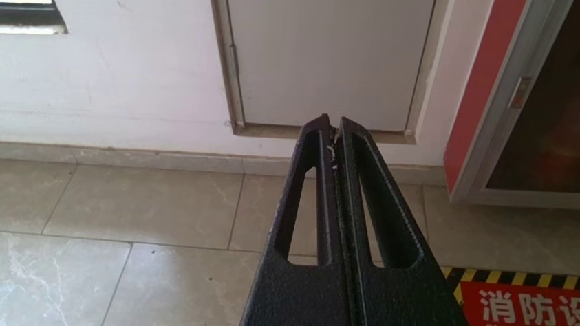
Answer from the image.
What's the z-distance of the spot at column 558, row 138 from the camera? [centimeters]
102 cm
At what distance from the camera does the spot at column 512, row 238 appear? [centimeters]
130 cm
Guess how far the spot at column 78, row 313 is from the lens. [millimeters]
1199 mm
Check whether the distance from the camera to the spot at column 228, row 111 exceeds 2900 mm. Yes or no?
no
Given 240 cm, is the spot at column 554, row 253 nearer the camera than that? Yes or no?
yes
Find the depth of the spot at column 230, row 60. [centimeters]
120 cm
